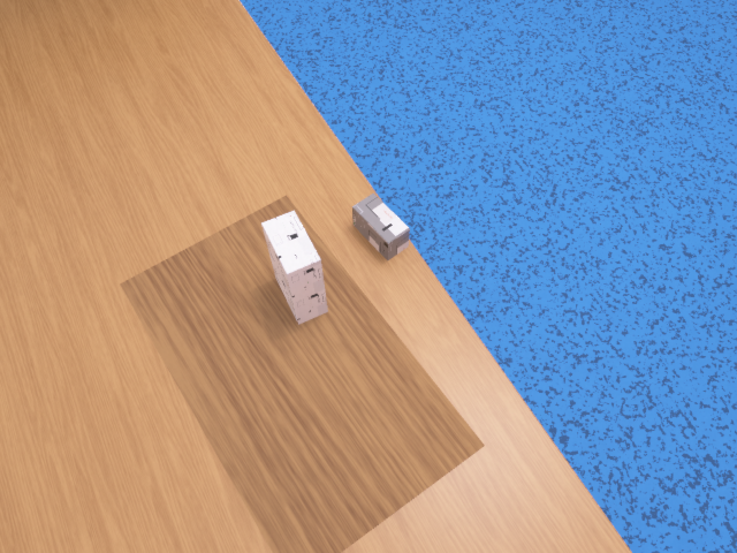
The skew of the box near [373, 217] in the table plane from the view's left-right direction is 51 degrees.
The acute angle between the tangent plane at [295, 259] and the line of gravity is 90 degrees.
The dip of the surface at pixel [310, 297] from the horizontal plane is 90 degrees.
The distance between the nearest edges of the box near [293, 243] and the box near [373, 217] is 0.090 m.
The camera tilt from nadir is 31 degrees.
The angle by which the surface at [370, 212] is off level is 1 degree.
